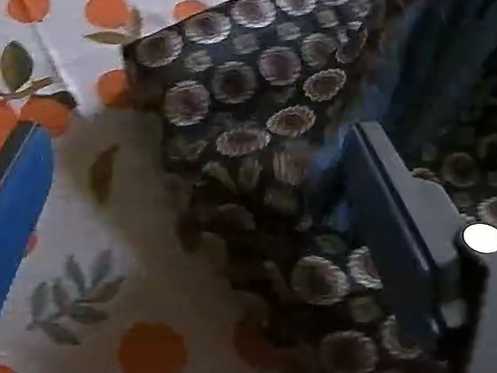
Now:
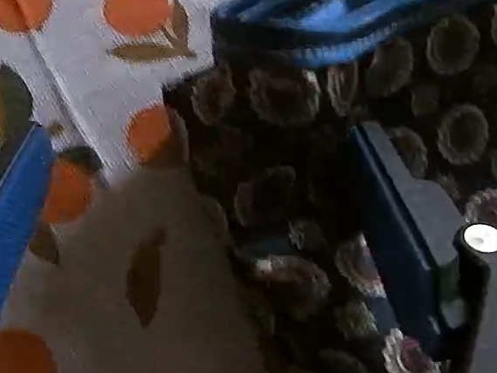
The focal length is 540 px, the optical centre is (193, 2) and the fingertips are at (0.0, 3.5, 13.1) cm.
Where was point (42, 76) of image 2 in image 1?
[40, 49]
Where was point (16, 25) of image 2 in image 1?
[23, 18]
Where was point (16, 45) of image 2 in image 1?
[23, 30]
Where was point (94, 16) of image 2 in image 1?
[78, 15]
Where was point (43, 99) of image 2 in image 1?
[41, 63]
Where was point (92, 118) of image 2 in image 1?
[74, 75]
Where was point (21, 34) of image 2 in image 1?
[27, 23]
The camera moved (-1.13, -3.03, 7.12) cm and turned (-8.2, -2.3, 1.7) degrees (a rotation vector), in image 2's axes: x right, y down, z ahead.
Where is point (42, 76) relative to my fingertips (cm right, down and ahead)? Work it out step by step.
Same point in image 1: (40, 49)
Lens distortion: small
Without the rotation = (40, 49) rotated by (8.2, 2.3, -1.7) degrees = (64, -24)
Disparity in y = -24 - 76 = -100 px
Pixels from centre = -24 - 2 = -26 px
Depth = (focal length × move down - pixels from centre × move ahead) / disparity = (540 × (-3.03) - (-26) × 7.12) / (-100) = (-1636.2 - (-185.12)) / (-100) = -1451.08 / (-100) = 14.5 cm
Right of the camera ≈ -4.2 cm
Down from the camera ≈ 2.1 cm
Offset = (right, down, depth) - fingertips = (-4.2, 2.1, 14.5) - (0.0, 3.5, 13.1) = (-4.2, -1.4, 1.4) cm
Is that point where the fingertips would close? no
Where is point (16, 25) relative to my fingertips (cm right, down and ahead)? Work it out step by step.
Same point in image 1: (23, 18)
Lens distortion: small
Without the rotation = (23, 18) rotated by (8.2, 2.3, -1.7) degrees = (45, -55)
Disparity in y = -55 - 25 = -80 px
Pixels from centre = -55 - 2 = -57 px
Depth = (focal length × move down - pixels from centre × move ahead) / disparity = (540 × (-3.03) - (-57) × 7.12) / (-80) = (-1636.2 - (-405.84)) / (-80) = -1230.36 / (-80) = 15.4 cm
Right of the camera ≈ -5.3 cm
Down from the camera ≈ 0.7 cm
Offset = (right, down, depth) - fingertips = (-5.3, 0.7, 15.4) - (0.0, 3.5, 13.1) = (-5.3, -2.8, 2.3) cm
Is that point where the fingertips would close? no
